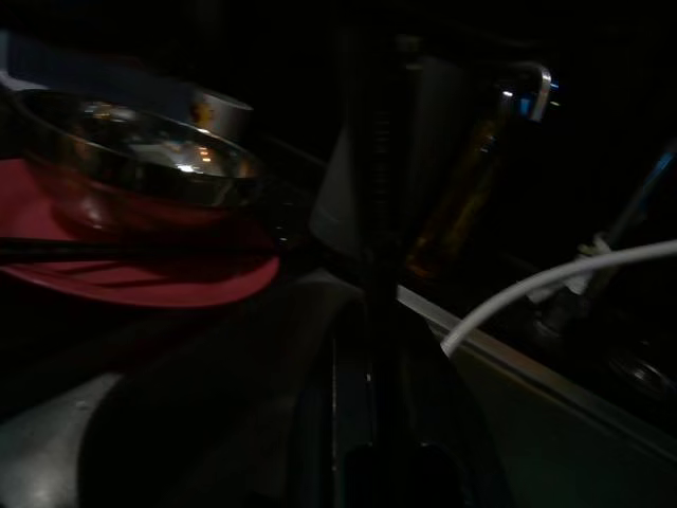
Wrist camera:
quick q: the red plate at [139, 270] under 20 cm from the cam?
No.
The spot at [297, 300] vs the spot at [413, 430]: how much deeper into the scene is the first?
36.9 cm.
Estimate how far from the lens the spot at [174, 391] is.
30.6 cm.
